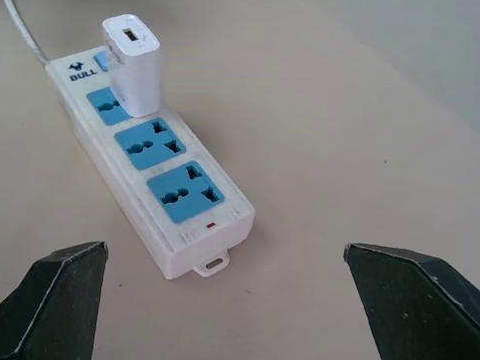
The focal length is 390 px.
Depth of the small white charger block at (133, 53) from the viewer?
around 21.4 centimeters

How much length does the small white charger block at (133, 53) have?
around 5.9 centimeters

